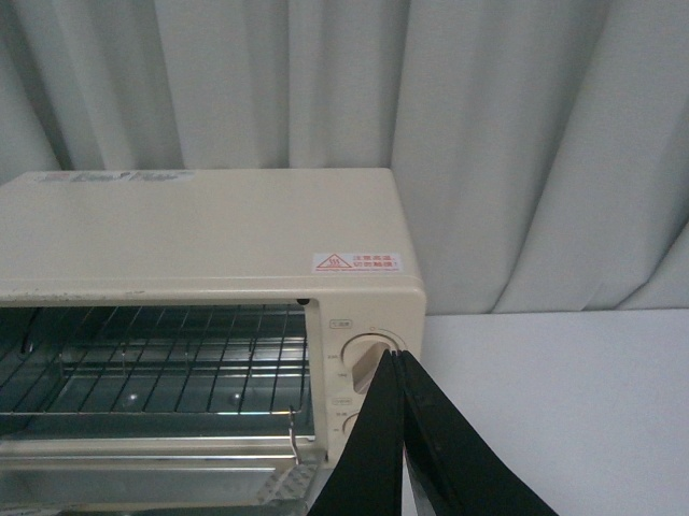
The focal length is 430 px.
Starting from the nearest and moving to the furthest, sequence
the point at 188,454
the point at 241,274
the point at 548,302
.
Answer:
the point at 241,274 → the point at 188,454 → the point at 548,302

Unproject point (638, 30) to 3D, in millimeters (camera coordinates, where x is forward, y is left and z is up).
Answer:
(328, -227, 180)

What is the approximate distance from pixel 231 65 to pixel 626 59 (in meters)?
0.321

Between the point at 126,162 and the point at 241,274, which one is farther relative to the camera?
the point at 126,162

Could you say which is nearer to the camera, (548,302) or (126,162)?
(126,162)

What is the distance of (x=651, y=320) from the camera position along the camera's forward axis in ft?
1.793

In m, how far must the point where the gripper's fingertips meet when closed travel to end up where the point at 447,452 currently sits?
0.035

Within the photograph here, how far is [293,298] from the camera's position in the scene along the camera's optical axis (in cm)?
25.0

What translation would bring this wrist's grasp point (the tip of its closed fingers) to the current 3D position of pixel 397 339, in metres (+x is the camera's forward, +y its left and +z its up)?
(0.164, -0.024, -0.024)

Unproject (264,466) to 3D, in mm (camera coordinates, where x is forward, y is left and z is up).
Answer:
(336, 64, -160)

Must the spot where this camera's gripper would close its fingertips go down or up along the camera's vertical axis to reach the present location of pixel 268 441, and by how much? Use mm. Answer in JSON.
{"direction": "down", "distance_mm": 118}

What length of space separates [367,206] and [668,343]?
0.432m

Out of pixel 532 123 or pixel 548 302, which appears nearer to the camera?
pixel 532 123

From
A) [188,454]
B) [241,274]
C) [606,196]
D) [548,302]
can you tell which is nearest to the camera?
[241,274]

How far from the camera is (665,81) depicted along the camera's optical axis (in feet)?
1.142

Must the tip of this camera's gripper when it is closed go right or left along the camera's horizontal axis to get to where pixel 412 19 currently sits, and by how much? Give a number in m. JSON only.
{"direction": "right", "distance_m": 0.046}

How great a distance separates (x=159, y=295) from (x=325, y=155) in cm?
22.6

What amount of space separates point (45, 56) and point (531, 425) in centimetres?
57.0

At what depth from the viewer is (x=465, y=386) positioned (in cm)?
45.6

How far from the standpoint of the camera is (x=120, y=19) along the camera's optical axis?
0.348m

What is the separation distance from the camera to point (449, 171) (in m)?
0.419

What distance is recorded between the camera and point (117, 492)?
1.137ft

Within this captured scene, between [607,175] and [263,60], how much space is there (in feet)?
1.095

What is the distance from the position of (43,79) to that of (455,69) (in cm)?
37.8

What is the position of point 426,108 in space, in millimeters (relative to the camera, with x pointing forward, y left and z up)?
(377, -72, 137)

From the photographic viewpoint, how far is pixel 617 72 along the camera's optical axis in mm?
347

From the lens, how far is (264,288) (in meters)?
0.249
